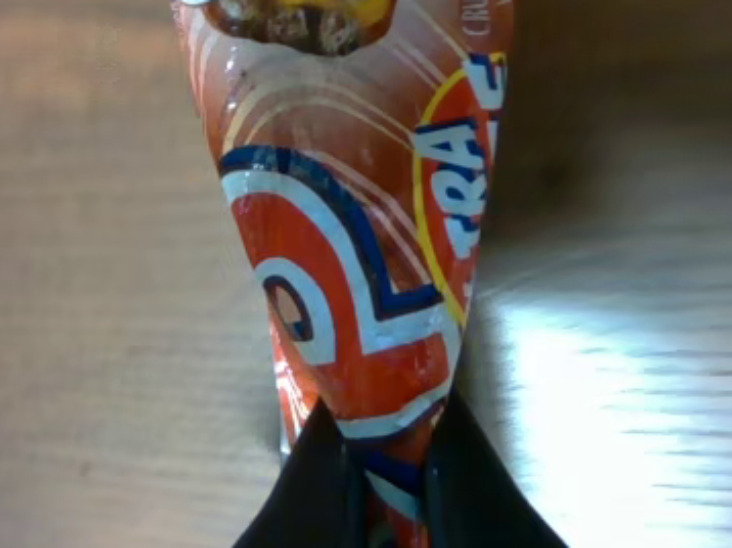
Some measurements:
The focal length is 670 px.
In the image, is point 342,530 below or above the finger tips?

below

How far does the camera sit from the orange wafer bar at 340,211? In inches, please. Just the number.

2.8

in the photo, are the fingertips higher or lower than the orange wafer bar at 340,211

lower

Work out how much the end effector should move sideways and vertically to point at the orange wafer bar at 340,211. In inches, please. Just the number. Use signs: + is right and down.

[-0.1, -1.6]

